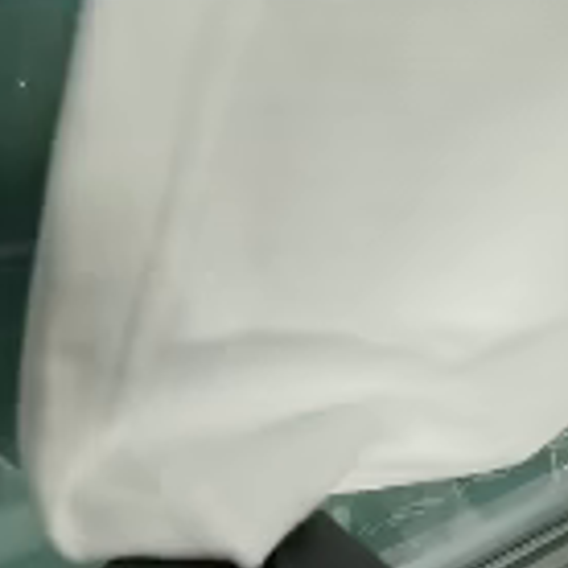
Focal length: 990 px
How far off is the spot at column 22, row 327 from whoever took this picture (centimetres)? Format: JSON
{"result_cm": 11.7}

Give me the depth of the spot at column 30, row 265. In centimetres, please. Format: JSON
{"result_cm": 11.1}

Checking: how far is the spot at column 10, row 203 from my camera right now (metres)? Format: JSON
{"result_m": 0.104}

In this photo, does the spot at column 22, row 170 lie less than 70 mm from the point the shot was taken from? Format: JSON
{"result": false}

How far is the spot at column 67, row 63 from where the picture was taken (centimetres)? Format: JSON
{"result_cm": 9.6}

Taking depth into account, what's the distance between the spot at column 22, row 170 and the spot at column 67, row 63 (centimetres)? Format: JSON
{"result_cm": 1.2}

